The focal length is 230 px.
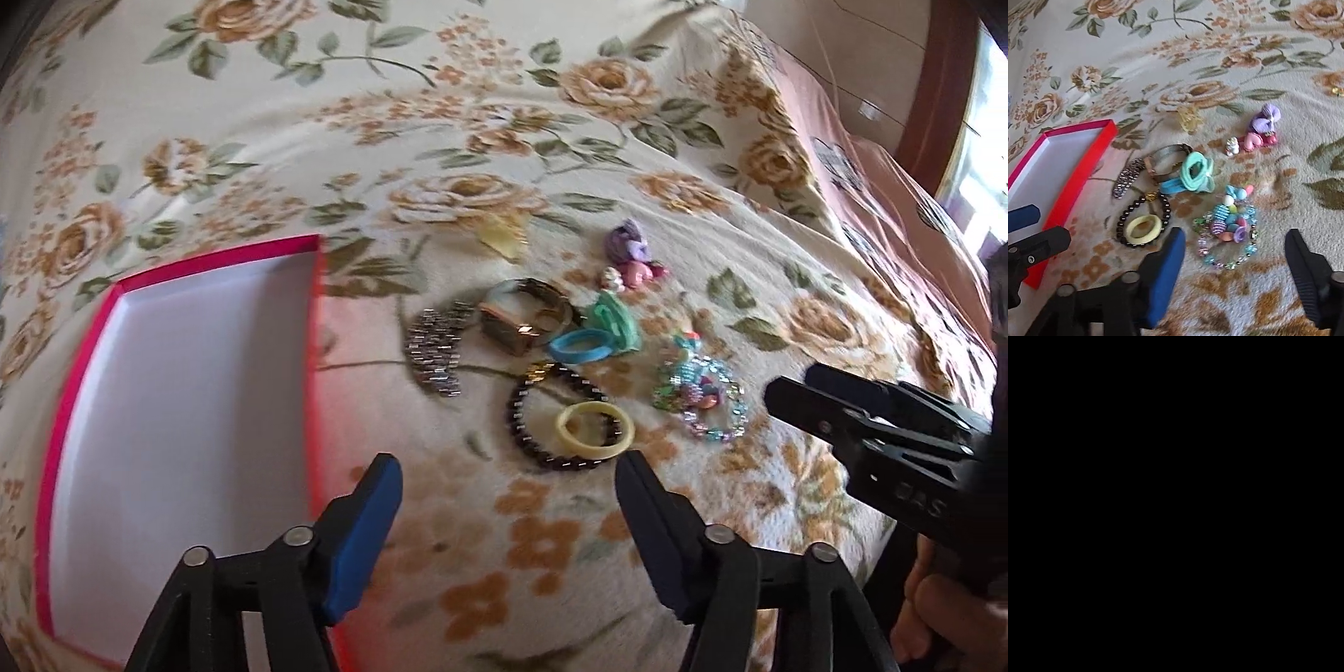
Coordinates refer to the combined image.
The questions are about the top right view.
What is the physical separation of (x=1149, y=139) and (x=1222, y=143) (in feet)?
0.392

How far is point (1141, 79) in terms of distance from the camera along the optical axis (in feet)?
1.774

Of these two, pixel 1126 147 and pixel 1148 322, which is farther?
pixel 1126 147

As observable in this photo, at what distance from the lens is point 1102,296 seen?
7.4cm

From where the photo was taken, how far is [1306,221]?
0.512 feet

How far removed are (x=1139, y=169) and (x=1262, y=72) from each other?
0.936 feet

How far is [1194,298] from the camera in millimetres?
145

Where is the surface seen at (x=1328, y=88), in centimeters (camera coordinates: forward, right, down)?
(28.4, 22.7, -12.8)

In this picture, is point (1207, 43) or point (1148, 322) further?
point (1207, 43)

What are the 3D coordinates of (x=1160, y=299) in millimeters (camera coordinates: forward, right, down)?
(78, -8, 49)

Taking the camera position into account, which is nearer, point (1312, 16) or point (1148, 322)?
point (1148, 322)

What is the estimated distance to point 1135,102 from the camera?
459 mm

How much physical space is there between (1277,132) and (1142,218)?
0.180m

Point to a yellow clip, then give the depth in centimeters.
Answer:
(1189,118), 30.2 centimeters

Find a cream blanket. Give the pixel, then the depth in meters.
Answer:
[1304, 124], 0.238 meters

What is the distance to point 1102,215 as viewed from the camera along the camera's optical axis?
0.843 feet

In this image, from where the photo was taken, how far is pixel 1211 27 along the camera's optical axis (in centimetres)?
50.1

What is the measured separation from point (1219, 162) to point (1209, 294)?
0.148m

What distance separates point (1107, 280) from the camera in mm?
182
